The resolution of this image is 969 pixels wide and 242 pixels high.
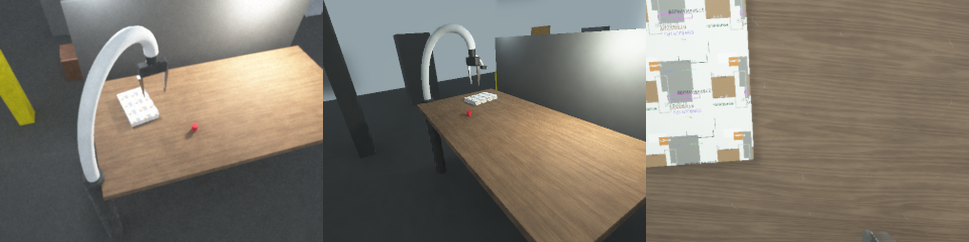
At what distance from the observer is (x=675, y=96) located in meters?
0.19

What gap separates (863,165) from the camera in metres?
0.27

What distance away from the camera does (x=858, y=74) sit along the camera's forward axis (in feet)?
0.81

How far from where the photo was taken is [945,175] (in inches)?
11.68

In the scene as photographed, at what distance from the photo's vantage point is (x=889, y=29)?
9.56 inches
